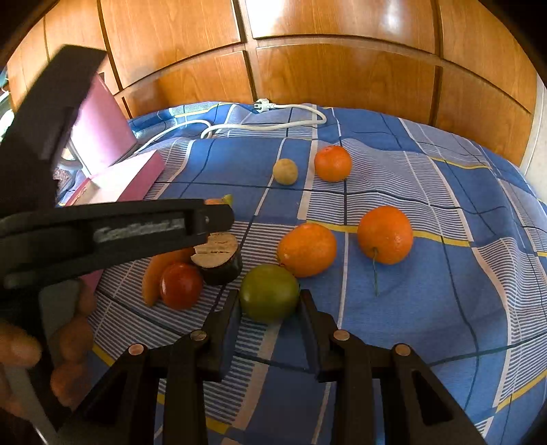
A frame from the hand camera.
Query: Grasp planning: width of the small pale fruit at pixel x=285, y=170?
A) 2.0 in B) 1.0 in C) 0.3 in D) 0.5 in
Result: B
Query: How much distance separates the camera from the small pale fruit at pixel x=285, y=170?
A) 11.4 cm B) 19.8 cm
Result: B
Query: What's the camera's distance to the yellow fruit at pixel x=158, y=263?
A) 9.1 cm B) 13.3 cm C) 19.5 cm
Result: B
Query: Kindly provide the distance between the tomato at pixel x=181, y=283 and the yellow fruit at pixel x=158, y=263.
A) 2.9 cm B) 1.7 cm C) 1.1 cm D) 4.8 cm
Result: A
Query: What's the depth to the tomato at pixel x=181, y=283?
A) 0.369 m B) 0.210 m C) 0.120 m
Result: C
